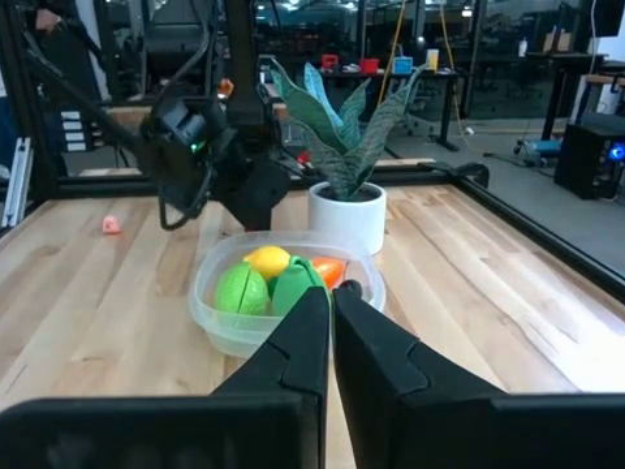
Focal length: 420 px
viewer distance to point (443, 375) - 65 mm
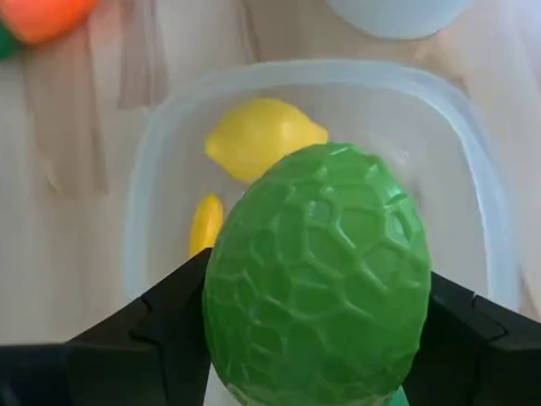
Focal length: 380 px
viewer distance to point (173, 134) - 174 mm
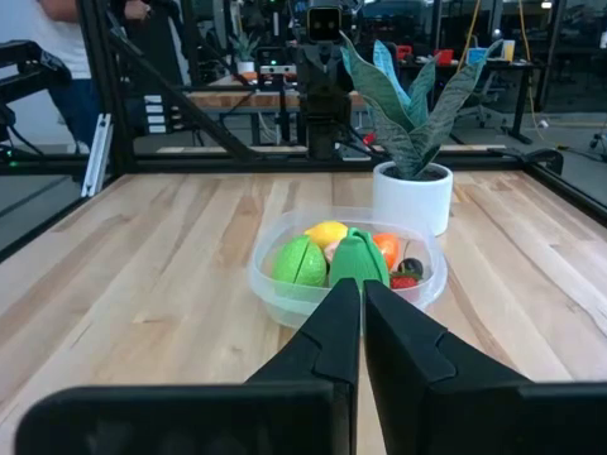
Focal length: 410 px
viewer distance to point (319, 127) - 718 mm
